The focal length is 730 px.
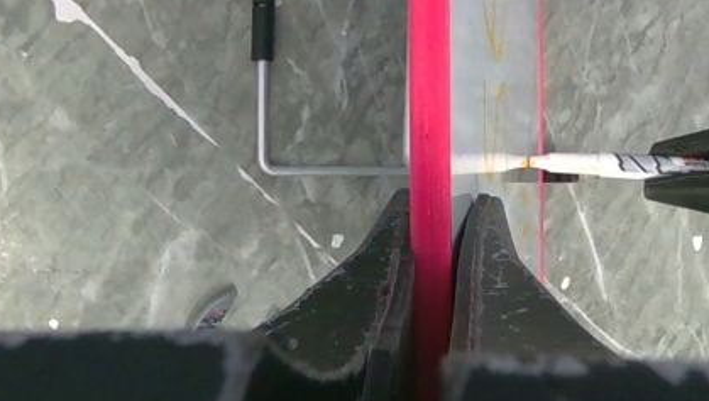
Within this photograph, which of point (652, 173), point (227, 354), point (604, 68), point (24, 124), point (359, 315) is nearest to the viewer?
point (227, 354)

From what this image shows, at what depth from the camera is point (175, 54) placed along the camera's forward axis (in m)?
0.347

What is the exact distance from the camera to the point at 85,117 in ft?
1.110

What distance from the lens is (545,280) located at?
420 mm

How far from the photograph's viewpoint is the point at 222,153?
358 mm

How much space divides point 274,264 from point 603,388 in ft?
1.121

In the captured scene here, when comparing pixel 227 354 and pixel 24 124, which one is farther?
pixel 24 124

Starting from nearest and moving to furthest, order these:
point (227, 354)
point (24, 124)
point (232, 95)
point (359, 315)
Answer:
point (227, 354) < point (359, 315) < point (24, 124) < point (232, 95)

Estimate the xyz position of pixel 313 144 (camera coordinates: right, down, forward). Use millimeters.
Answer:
(-19, -28, 371)

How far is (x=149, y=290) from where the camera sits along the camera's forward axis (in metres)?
0.354

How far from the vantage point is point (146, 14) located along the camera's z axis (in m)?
0.342

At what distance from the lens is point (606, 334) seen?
0.438 m

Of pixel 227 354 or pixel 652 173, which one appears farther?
pixel 652 173

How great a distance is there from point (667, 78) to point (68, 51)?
338mm

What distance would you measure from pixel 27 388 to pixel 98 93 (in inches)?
12.69

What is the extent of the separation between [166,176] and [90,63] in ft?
0.194

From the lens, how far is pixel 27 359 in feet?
0.124

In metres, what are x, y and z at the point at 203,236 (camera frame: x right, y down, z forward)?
(-0.068, 0.015, 0.359)

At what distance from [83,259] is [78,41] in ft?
0.311

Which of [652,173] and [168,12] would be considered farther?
[168,12]

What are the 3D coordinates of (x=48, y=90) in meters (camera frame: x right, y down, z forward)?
(-0.128, -0.048, 0.333)

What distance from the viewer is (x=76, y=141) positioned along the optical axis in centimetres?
33.9

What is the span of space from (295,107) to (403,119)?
0.064m
